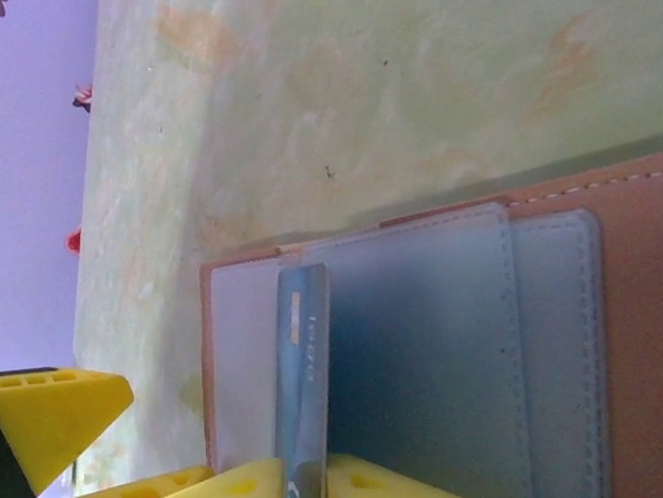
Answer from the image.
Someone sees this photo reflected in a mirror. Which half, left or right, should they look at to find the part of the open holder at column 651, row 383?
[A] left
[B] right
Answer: A
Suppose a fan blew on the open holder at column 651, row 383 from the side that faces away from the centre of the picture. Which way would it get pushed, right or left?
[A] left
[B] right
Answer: A
